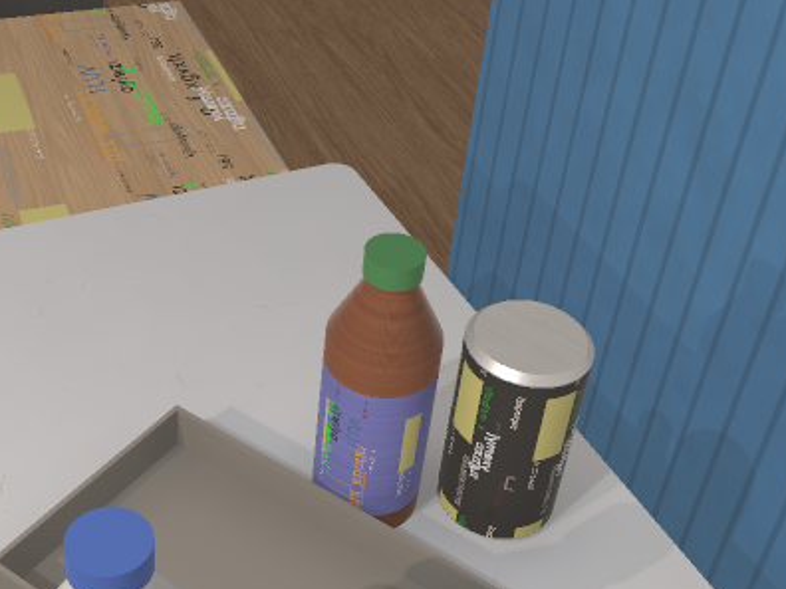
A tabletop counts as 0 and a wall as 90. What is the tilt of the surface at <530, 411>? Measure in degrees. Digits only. 90
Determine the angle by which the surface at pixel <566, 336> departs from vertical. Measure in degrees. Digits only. 90
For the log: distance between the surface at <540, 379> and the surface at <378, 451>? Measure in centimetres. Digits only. 9
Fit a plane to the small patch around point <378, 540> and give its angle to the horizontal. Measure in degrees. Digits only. 90
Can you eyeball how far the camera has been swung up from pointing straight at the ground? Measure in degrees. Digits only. 52
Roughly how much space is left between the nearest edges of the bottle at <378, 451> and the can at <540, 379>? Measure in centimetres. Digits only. 1
